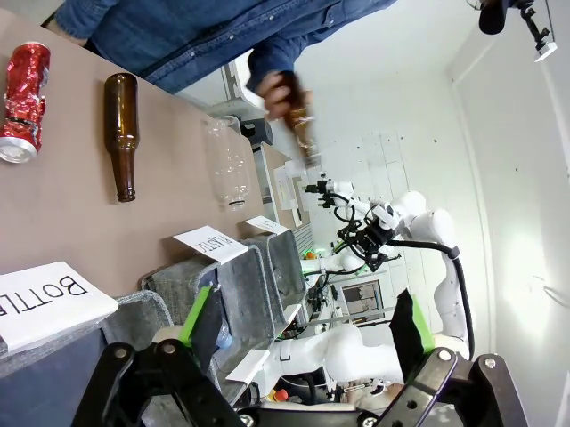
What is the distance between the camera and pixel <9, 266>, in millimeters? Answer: about 238 mm
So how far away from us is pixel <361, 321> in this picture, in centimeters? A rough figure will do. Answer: about 311 cm
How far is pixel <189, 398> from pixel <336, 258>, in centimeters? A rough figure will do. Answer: about 209 cm
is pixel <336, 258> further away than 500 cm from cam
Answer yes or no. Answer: no
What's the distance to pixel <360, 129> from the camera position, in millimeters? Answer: about 3568 mm
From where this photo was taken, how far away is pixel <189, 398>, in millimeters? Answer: about 77 mm
